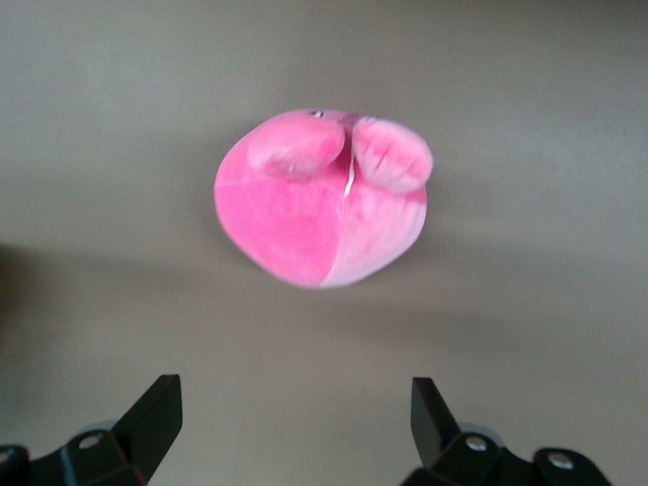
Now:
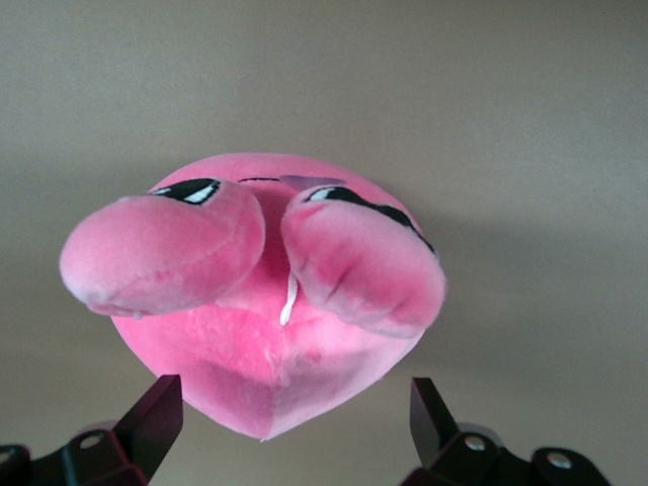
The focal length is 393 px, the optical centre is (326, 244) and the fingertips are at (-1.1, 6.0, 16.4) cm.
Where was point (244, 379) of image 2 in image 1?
[322, 229]
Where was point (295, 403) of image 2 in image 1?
[348, 247]
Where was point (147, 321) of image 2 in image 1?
[261, 201]
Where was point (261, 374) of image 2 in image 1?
[333, 224]
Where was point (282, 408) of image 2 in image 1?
[342, 248]
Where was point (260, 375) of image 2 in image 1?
[332, 225]
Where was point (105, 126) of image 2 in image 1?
[199, 97]
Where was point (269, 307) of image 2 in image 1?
[339, 185]
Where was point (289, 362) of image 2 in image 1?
[349, 217]
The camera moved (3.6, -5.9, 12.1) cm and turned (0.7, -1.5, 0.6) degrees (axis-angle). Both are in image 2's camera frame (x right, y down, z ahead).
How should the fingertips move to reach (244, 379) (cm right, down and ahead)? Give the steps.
Same point in image 1: (322, 229)
Lens distortion: small
Without the rotation = (322, 229) rotated by (-0.7, 1.5, -0.6) degrees = (332, 234)
Shift in y = 234 − 379 = -145 px
Pixels from centre = 234 − 244 = -10 px
Depth = (focal length × move down − pixels from centre × move ahead) / shift = (393 × (-5.9) − (-10) × 12.1) / (-145) = (-2318.7 − (-121)) / (-145) = -2197.7 / (-145) = 15.2 cm
Right of the camera = (x − centre x) × depth / focal length = (244 − 326) × 15.2 / 393 = -3.2 cm
Down from the camera = (y − centre y) × depth / focal length = (379 − 244) × 15.2 / 393 = 5.2 cm
Offset = (right, down, depth) − fingertips = (-3.2, 5.2, 15.2) − (-1.1, 6.0, 16.4) = (-2.1, -0.8, -1.2) cm
Is that point where the fingertips would close? maybe
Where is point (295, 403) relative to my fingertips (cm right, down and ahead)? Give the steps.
Same point in image 1: (348, 247)
Lens distortion: small
Without the rotation = (348, 247) rotated by (-0.7, 1.5, -0.6) degrees = (358, 252)
Shift in y = 252 − 403 = -151 px
Pixels from centre = 252 − 244 = 8 px
Depth = (focal length × move down − pixels from centre × move ahead) / shift = (393 × (-5.9) − 8 × 12.1) / (-151) = (-2318.7 − 96.8) / (-151) = -2415.5 / (-151) = 16.0 cm
Right of the camera = (x − centre x) × depth / focal length = (295 − 326) × 16.0 / 393 = -1.3 cm
Down from the camera = (y − centre y) × depth / focal length = (403 − 244) × 16.0 / 393 = 6.5 cm
Offset = (right, down, depth) − fingertips = (-1.3, 6.5, 16.0) − (-1.1, 6.0, 16.4) = (-0.2, 0.5, -0.4) cm
Is that point where the fingertips would close? yes
